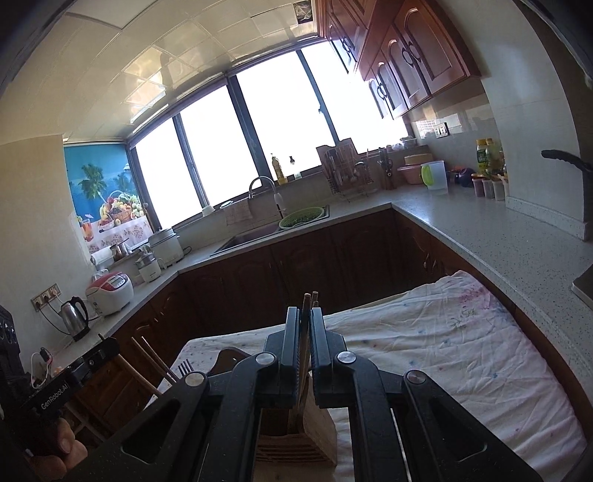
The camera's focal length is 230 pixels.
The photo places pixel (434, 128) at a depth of 1.20 metres.
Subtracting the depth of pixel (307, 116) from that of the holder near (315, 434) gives -1.47 metres.
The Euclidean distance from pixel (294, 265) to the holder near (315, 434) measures 1.13 metres.
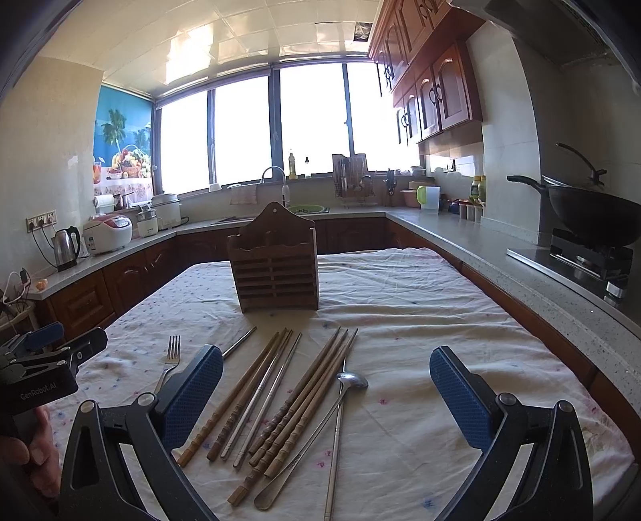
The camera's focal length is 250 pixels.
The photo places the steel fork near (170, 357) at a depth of 0.29 metres.
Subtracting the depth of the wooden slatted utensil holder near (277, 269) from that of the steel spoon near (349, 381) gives -0.16 metres.
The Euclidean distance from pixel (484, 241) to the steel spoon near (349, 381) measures 0.60 metres.
